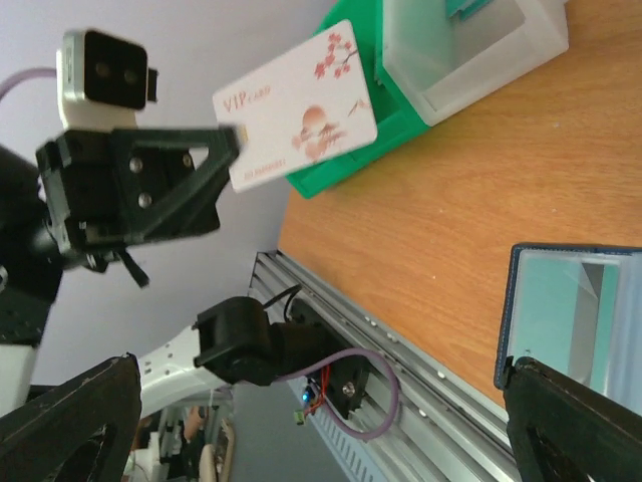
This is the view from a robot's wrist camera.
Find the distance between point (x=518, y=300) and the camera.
26.8 cm
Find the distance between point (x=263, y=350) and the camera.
41.3 cm
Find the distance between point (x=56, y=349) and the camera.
67.8 cm
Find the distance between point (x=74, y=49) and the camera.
21.9 cm
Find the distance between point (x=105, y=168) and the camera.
22.5 cm
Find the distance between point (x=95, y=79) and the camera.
22.7 cm
